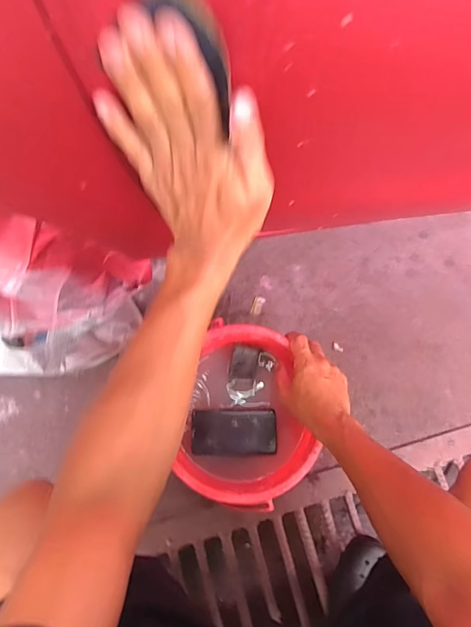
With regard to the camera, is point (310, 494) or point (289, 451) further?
point (310, 494)

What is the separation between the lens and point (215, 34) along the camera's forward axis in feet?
0.796

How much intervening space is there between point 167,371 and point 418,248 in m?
0.751

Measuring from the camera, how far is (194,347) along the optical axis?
0.346m

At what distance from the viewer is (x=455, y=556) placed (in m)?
0.314

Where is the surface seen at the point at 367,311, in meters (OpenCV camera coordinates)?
(0.282, -0.004, 0.856)

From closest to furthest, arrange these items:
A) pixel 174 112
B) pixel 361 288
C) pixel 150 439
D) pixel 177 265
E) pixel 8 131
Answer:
pixel 174 112 < pixel 150 439 < pixel 177 265 < pixel 8 131 < pixel 361 288

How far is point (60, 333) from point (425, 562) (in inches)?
27.07

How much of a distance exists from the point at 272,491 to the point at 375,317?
1.496 feet

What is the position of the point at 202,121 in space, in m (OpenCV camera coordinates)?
(-0.023, -0.134, 0.280)

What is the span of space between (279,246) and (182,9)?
2.165 feet

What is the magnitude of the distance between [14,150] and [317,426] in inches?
19.59

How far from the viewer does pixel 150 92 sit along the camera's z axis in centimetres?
27.0

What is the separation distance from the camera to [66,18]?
235 mm

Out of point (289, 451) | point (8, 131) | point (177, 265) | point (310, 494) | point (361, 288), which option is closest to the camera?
point (177, 265)

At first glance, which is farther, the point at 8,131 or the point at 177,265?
the point at 8,131

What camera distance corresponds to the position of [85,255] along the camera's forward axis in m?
0.556

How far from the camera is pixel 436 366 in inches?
32.63

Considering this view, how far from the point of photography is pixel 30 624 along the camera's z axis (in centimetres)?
22.8

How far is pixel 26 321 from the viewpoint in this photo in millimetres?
604

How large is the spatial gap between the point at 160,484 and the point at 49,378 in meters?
0.545

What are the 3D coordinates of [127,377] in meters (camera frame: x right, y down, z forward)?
(-0.087, 0.051, 0.321)

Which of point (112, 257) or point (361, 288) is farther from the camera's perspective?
point (361, 288)
